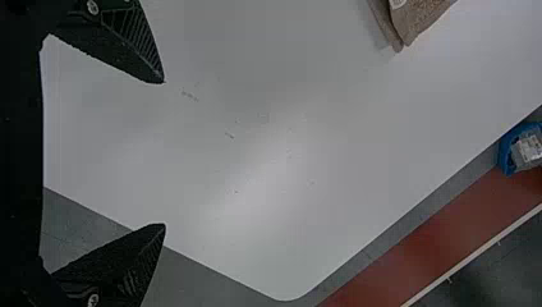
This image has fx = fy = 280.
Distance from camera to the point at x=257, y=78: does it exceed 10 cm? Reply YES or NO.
YES
